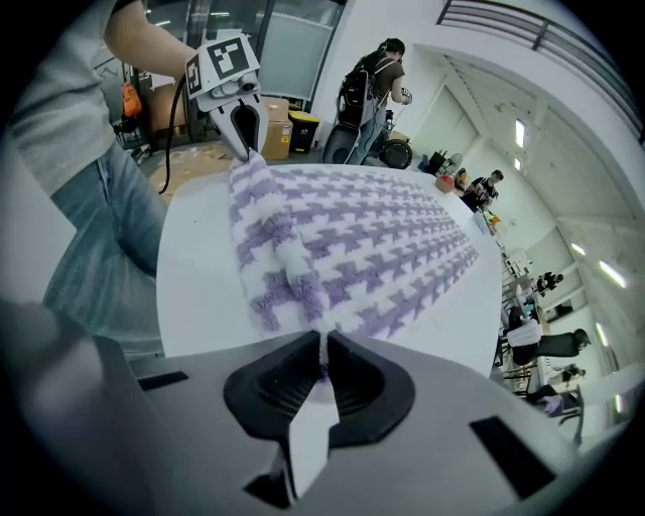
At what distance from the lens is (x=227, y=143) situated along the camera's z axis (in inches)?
6.86

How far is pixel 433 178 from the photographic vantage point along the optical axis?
0.682m

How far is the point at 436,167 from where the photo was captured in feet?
11.763

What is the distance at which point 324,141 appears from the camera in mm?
2351

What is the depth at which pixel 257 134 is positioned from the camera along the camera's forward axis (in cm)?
19.9

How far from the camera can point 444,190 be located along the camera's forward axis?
1.981 feet

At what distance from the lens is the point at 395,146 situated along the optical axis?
1836 mm

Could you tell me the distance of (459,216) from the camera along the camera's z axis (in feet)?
1.630
